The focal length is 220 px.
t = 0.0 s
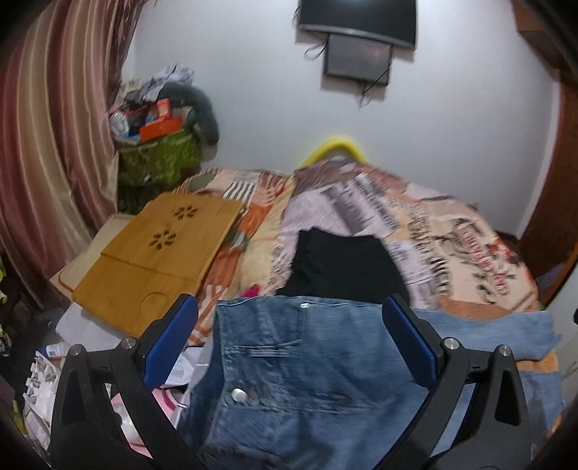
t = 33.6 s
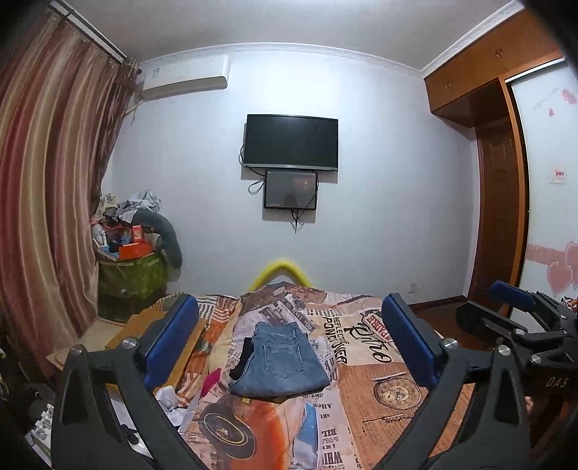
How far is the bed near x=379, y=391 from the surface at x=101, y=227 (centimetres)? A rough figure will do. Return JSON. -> {"estimate_cm": 205}
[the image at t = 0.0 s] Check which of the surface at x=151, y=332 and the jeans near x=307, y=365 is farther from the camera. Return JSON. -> {"estimate": "jeans near x=307, y=365"}
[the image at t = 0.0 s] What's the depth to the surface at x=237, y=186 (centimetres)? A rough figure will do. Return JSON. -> {"estimate_cm": 87}
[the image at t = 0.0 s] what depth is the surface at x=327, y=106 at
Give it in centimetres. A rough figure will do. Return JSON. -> {"estimate_cm": 124}
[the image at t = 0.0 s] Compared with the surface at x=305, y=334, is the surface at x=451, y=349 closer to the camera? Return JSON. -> {"estimate": true}
